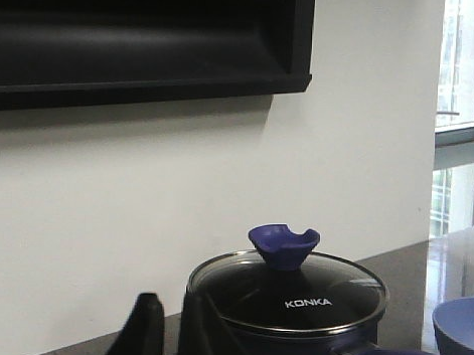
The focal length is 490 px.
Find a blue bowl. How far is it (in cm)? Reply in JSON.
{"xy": [465, 320], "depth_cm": 55.8}
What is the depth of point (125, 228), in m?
0.630
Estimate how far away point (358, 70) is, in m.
0.767
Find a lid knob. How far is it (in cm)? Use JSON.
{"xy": [284, 249], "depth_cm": 41.4}
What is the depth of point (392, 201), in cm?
87.4
